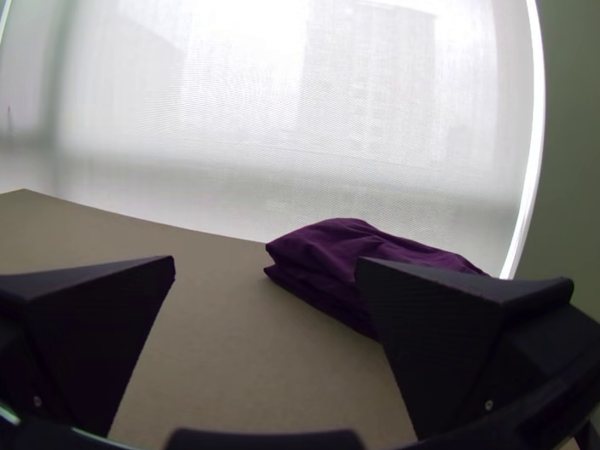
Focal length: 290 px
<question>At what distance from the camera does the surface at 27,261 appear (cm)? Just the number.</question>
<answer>30.4</answer>
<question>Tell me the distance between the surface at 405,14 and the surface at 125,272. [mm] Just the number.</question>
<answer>712</answer>
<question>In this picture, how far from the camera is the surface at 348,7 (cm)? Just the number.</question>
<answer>50.9</answer>
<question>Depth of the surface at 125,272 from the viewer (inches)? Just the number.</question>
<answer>2.7</answer>
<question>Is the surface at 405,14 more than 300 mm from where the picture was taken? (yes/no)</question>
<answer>Yes.</answer>
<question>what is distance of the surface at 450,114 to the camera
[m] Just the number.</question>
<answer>0.566</answer>
